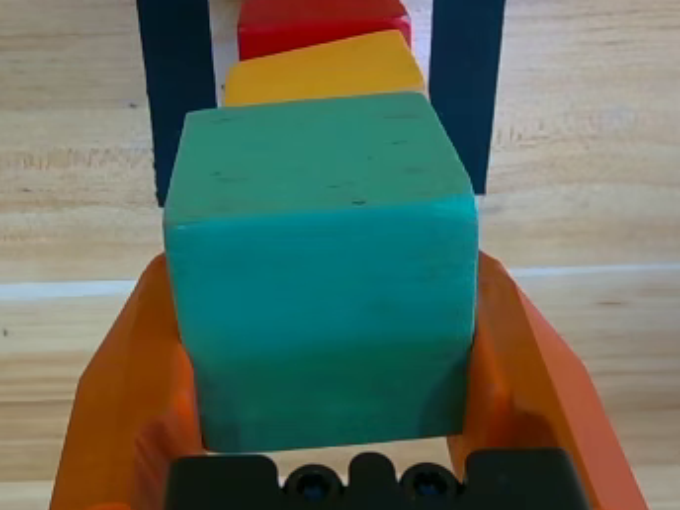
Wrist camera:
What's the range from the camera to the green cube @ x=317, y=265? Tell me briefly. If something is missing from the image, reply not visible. Approximately 110 mm.
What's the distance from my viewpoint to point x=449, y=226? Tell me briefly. Estimated at 109 mm.
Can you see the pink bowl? no
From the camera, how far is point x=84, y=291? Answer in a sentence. The depth is 255 mm.
